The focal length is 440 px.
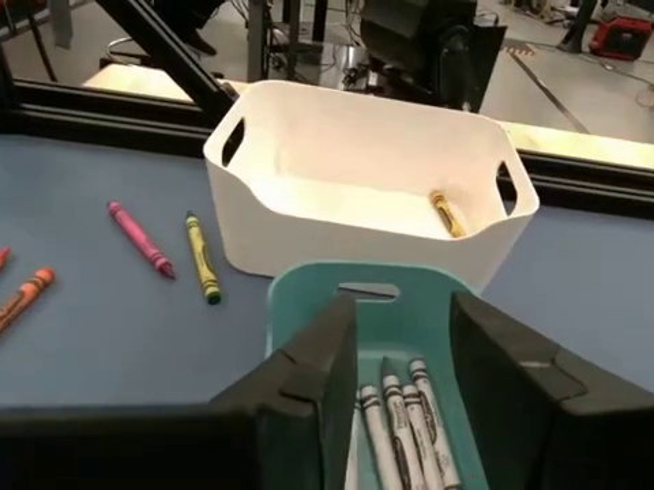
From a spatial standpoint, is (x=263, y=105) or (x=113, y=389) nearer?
(x=113, y=389)

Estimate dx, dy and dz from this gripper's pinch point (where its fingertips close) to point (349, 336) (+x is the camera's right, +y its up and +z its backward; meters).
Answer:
(-0.014, 0.000, 0.023)

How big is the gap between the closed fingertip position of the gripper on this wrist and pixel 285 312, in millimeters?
117

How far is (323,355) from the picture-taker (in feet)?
0.24

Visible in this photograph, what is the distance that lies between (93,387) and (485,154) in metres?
0.30

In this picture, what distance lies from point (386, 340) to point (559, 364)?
0.608 feet

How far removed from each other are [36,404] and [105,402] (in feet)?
0.10

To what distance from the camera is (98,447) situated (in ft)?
0.12

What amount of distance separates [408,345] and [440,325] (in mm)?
24

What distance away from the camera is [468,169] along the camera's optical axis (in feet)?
1.16

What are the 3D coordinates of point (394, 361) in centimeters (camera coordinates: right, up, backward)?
(3.8, -6.5, -24.4)

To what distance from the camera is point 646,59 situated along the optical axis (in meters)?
3.94

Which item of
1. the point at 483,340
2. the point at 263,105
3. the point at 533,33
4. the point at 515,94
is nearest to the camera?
the point at 483,340

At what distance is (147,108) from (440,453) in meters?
0.38

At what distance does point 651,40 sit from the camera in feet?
13.88

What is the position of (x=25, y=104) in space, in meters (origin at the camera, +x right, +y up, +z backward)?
(-0.264, 0.124, -0.404)

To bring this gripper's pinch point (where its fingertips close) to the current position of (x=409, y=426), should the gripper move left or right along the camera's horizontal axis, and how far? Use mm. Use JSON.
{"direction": "right", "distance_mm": 22}

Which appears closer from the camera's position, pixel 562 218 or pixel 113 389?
pixel 113 389

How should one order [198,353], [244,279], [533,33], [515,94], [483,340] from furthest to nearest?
[533,33] → [515,94] → [244,279] → [198,353] → [483,340]

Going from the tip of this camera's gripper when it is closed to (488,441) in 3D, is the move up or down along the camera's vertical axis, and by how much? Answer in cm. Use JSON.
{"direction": "down", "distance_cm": 1.8}

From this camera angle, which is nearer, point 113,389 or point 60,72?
point 113,389

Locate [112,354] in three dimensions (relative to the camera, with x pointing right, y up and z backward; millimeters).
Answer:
(-111, -57, -237)

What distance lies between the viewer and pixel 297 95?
34.5cm

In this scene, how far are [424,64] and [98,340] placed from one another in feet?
0.94

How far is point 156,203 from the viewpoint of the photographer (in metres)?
0.34

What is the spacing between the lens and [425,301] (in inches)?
9.10

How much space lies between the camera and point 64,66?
2.26 metres
